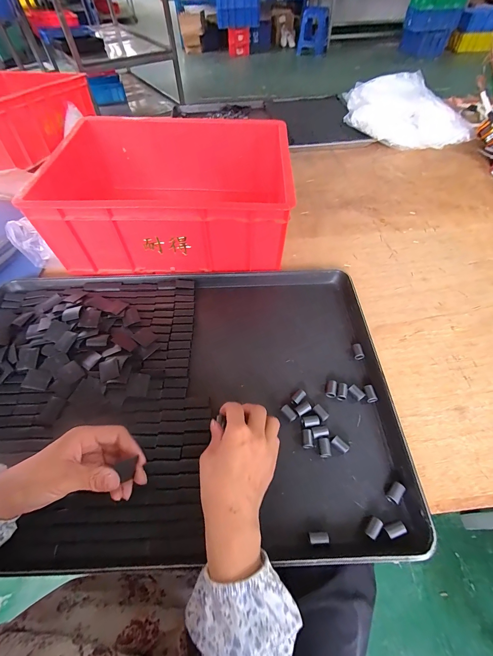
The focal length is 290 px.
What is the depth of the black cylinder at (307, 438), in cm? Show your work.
Opposite edges: (307, 428), (308, 449)
Real size ≈ 2.5 cm
Size in pixels = √((308 − 307)² + (449 − 428)²) = 21 px
Depth = focal length × real size / size in pixels = 290 × 2.5 / 21 = 34.5 cm
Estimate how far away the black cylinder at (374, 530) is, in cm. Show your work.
Opposite edges: (379, 518), (369, 538)
Real size ≈ 2.3 cm
Size in pixels = √((379 − 369)² + (538 − 518)²) = 22 px
Depth = focal length × real size / size in pixels = 290 × 2.3 / 22 = 30.3 cm
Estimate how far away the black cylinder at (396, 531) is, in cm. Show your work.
Opposite edges: (387, 534), (404, 525)
Real size ≈ 2.1 cm
Size in pixels = √((404 − 387)² + (534 − 525)²) = 19 px
Depth = focal length × real size / size in pixels = 290 × 2.1 / 19 = 32.1 cm
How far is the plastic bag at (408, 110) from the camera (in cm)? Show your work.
Opposite edges: (345, 123), (464, 118)
Real size ≈ 34.5 cm
Size in pixels = √((464 − 345)² + (123 − 118)²) = 119 px
Depth = focal length × real size / size in pixels = 290 × 34.5 / 119 = 84.1 cm
